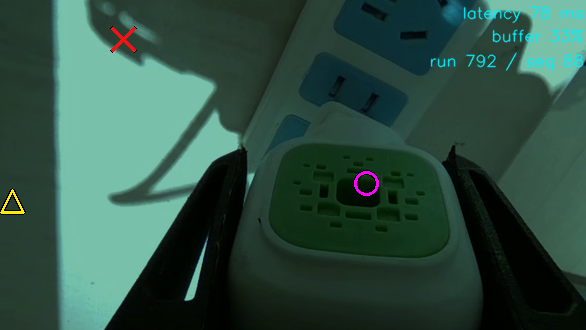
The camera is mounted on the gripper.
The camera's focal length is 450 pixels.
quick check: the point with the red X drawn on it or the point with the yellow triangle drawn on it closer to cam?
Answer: The point with the red X drawn on it
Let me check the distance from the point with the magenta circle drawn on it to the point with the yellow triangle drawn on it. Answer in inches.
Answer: About 8.7 inches
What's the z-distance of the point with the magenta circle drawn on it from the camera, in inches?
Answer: About 3.6 inches
